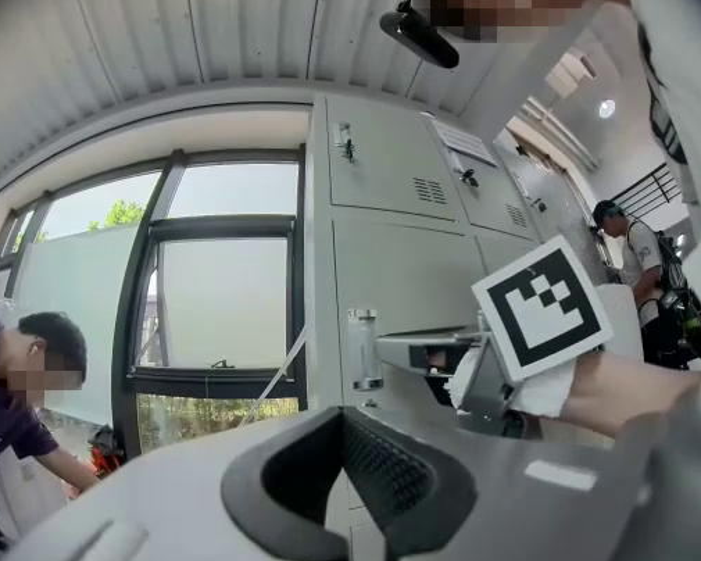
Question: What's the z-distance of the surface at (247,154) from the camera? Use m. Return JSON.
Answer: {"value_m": 1.305}

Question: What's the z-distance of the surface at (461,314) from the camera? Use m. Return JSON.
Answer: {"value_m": 0.318}

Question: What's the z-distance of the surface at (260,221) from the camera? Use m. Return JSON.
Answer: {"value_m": 1.107}

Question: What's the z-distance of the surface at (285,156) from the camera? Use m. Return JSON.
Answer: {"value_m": 1.365}

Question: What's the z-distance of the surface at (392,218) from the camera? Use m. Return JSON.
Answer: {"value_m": 0.358}

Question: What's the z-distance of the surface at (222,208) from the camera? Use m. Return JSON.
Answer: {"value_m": 1.146}

